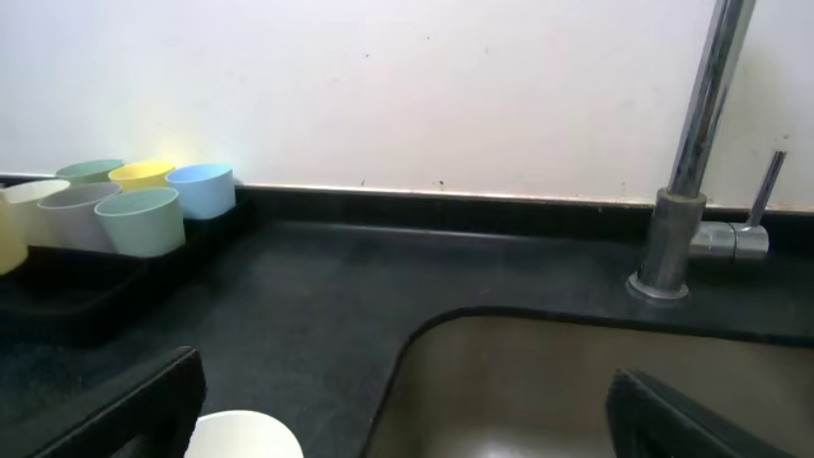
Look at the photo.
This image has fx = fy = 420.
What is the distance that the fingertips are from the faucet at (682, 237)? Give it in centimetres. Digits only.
36.3
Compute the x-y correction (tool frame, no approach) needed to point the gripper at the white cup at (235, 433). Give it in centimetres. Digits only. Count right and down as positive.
(-7.9, 9.3)
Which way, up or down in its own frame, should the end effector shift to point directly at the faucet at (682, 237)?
down
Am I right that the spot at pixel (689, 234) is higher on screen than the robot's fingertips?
yes
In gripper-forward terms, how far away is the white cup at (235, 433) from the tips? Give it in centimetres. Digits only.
5.2
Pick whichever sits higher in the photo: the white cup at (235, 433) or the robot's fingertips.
the robot's fingertips
